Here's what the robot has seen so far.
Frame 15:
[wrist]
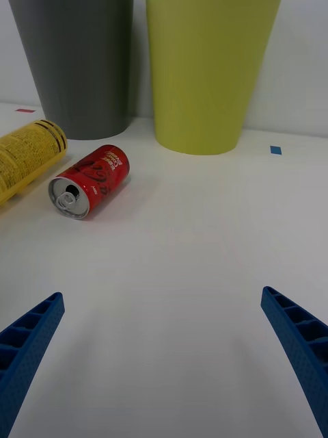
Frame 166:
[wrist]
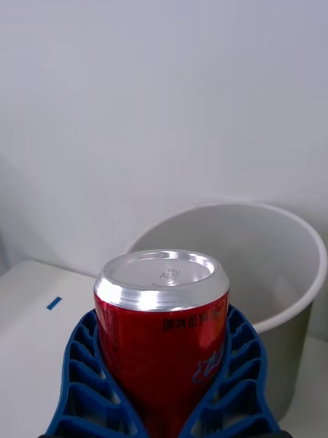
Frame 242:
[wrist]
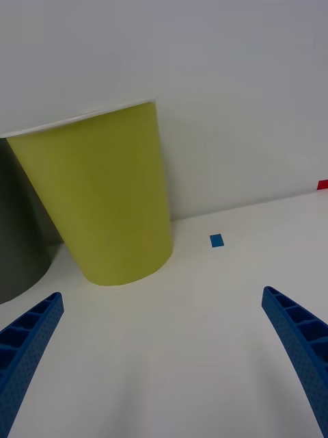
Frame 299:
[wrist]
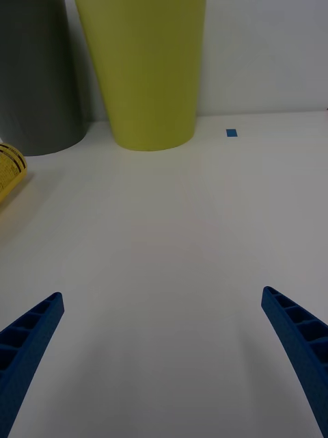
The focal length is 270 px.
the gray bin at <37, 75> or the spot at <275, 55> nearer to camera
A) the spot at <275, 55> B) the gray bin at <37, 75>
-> B
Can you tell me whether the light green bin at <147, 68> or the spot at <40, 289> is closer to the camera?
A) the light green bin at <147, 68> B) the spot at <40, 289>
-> B
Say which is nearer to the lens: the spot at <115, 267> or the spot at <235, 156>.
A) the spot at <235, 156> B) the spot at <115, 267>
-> B
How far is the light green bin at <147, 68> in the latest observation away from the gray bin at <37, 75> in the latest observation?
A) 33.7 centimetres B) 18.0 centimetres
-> B
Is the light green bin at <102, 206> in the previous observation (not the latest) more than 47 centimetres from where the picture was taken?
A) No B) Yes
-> A
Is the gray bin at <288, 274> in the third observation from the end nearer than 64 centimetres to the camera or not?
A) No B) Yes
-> B
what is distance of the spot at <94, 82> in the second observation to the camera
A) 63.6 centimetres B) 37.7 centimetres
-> B
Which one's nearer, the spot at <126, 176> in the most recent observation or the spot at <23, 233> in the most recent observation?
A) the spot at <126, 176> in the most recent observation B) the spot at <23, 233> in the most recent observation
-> B
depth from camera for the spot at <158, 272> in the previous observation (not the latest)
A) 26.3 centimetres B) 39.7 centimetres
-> B
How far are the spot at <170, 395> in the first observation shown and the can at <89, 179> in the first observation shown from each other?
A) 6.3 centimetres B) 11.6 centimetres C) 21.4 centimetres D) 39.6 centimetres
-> C
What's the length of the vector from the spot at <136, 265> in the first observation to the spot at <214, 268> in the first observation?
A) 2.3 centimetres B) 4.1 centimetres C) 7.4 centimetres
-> C
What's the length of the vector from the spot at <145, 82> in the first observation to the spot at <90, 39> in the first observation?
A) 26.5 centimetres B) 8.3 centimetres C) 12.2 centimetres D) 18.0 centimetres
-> D
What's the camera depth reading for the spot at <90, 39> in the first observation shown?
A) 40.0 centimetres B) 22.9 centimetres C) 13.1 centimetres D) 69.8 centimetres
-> A
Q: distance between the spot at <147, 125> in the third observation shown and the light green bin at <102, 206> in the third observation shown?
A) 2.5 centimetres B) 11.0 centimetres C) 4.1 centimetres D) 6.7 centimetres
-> B
